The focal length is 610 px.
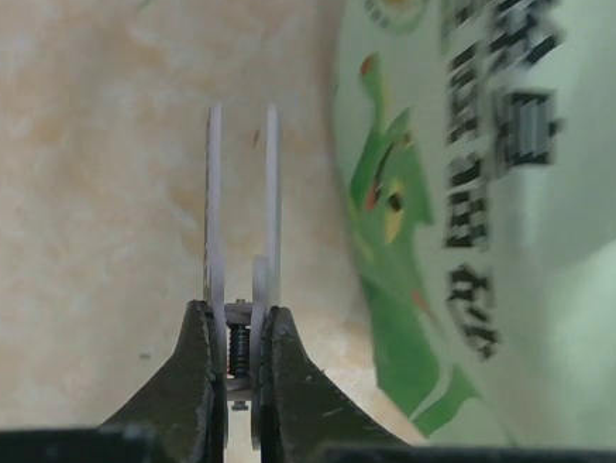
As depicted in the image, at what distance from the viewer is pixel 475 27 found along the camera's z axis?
0.172m

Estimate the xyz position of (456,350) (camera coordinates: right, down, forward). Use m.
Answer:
(0.048, 0.039, 0.205)

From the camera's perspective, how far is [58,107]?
0.982ft

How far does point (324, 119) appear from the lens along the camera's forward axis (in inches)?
13.18

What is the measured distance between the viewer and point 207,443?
0.258 feet

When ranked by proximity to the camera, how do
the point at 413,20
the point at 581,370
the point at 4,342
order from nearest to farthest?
the point at 581,370 → the point at 413,20 → the point at 4,342

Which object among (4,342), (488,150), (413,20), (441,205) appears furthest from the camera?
(4,342)

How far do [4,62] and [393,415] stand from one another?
0.289 metres

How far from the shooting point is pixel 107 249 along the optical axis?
31.3cm

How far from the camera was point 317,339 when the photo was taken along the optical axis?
0.348 m

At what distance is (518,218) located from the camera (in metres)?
0.154

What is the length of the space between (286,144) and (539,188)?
0.196 meters

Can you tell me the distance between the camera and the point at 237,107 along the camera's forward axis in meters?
0.322

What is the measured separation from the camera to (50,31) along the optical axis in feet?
0.966

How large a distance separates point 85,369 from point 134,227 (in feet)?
0.266

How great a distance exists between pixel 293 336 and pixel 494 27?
0.097 metres

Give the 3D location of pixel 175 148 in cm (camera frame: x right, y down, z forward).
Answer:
(-7.0, -4.3, 31.6)

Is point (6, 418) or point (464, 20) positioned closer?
point (464, 20)

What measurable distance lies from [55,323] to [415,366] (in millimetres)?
185

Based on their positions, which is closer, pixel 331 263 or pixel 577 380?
pixel 577 380

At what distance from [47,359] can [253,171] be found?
0.489 feet

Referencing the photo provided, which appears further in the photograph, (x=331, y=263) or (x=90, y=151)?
(x=331, y=263)

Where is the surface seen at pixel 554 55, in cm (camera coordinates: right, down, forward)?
(5.8, -4.1, 15.1)
